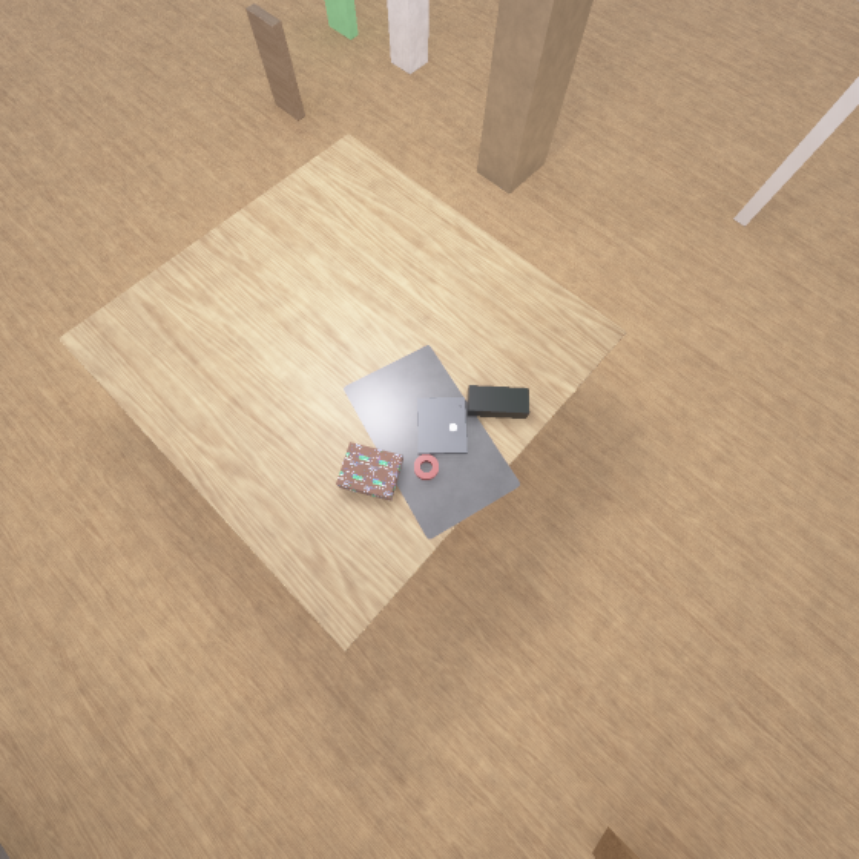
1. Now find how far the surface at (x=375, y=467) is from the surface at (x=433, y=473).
0.15 m
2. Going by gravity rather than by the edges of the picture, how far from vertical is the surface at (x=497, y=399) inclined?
90 degrees
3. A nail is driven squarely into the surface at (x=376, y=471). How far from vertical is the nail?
0 degrees
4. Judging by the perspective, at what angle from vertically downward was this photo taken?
19 degrees
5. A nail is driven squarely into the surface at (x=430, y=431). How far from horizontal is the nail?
90 degrees
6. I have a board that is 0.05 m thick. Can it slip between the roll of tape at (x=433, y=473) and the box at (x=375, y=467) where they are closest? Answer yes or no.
no
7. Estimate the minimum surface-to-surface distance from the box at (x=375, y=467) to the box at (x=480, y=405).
0.21 m
